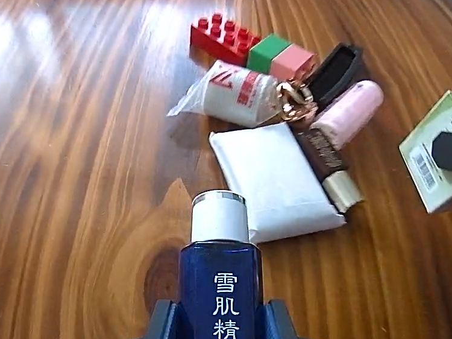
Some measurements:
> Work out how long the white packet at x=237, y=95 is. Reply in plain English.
5.6 cm, roughly.
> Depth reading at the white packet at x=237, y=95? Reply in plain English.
Maybe 22.2 cm.
